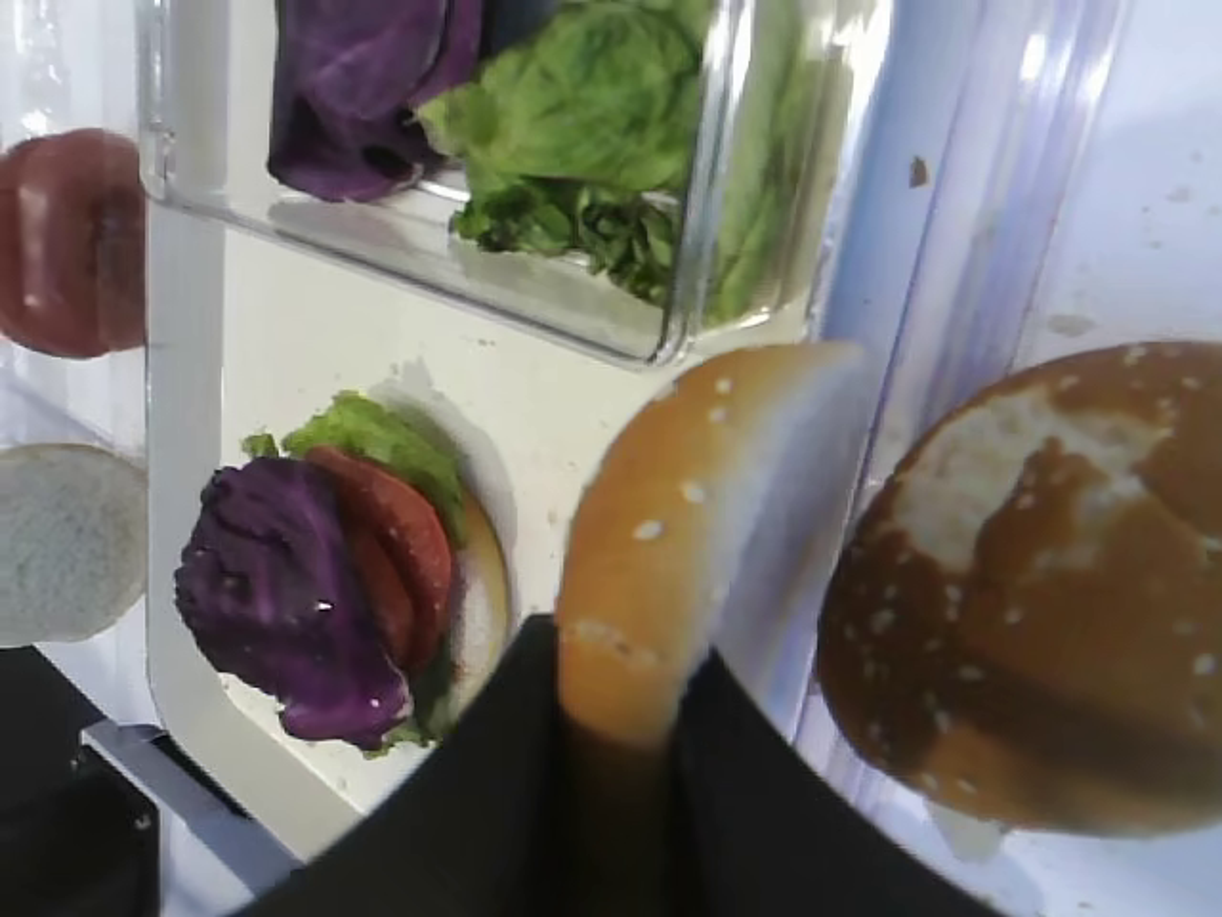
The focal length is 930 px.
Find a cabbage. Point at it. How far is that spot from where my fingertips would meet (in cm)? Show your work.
Where the fingertips would meet: at (614, 687), depth ≈ 11.9 cm
Cabbage: at (270, 597), depth ≈ 26.0 cm
Ahead = object depth - fingertip depth = 26.0 - 11.9 = 14.1 cm
Right of the fingertips ≈ -9.6 cm
Down from the fingertips ≈ 1.3 cm
Total distance = √(ahead² + right² + down²) = √(14.1² + (-9.6)² + 1.3²) = 17.1 cm
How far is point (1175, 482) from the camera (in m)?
0.119
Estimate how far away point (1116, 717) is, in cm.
11.5
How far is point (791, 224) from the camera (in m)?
0.200
